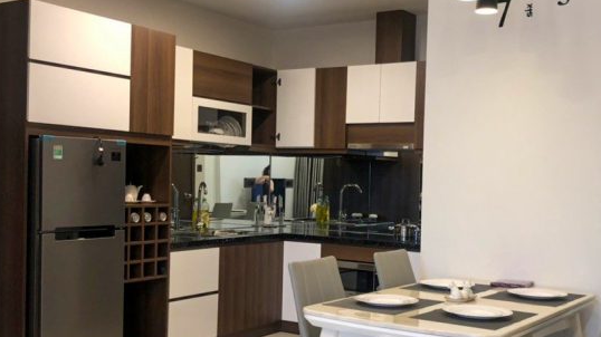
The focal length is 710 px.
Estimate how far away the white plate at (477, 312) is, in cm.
259.8
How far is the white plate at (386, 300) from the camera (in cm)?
279.7
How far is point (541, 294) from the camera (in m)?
3.13
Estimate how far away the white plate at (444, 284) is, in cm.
331.8
